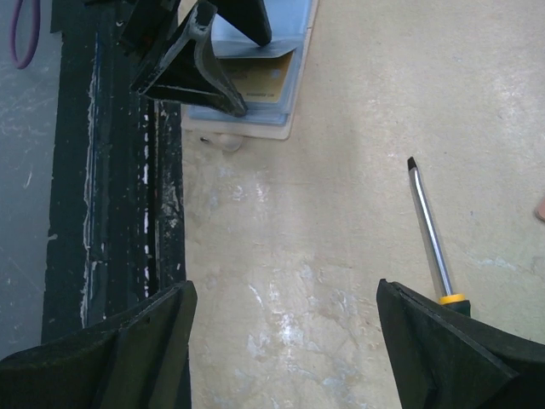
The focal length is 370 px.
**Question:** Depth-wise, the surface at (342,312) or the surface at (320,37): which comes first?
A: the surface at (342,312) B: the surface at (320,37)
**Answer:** A

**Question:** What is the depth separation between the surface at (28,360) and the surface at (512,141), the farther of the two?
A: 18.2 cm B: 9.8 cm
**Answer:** A

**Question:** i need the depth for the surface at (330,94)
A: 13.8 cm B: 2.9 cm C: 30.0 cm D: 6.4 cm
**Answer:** C

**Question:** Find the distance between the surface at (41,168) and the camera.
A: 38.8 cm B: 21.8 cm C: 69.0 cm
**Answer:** A

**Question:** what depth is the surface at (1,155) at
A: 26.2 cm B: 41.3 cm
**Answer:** B

